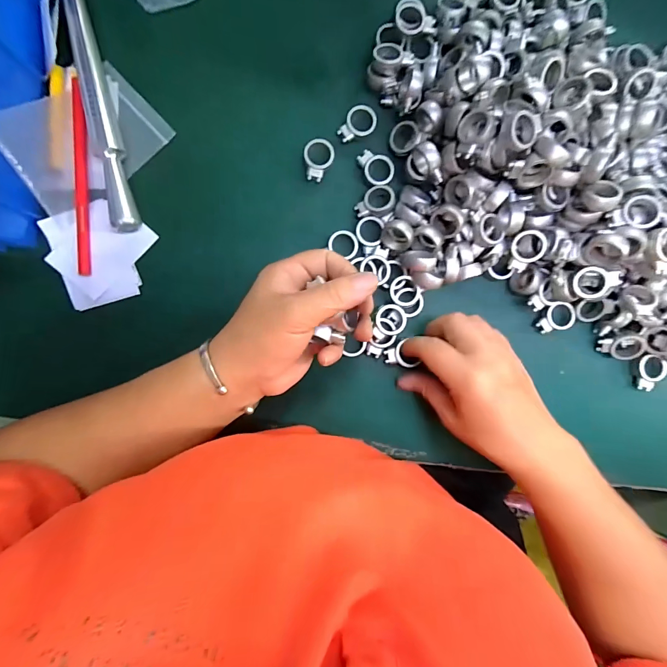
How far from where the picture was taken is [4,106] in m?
0.25

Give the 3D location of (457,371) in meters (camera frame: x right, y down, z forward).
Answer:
(0.090, 0.027, 0.259)

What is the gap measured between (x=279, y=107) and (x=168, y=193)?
4.66 inches

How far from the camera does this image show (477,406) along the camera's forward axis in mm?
256

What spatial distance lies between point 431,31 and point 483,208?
157mm

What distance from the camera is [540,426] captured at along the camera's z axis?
0.26 meters

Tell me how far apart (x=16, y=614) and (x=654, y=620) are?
0.34 meters

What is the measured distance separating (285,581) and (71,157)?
344 millimetres

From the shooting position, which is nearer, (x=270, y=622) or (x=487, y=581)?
(x=270, y=622)

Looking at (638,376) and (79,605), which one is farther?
(638,376)

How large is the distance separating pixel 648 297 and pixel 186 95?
42.4cm

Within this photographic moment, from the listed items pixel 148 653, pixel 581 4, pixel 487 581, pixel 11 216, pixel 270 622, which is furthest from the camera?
pixel 581 4

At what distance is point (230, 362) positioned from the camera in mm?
219

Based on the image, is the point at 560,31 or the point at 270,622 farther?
the point at 560,31

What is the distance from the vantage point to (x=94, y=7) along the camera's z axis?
0.951 feet

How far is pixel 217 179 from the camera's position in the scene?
305mm

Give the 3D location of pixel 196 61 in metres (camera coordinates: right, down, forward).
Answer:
(-0.114, -0.227, 0.300)

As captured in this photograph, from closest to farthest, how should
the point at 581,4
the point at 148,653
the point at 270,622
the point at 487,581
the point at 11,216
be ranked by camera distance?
the point at 148,653 < the point at 270,622 < the point at 487,581 < the point at 11,216 < the point at 581,4

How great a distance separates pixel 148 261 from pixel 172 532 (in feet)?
0.74

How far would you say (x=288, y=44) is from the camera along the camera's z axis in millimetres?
298

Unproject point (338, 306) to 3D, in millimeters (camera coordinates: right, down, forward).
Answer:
(3, -16, 215)

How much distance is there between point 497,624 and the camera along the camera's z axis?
172 millimetres

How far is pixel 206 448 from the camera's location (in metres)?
0.21
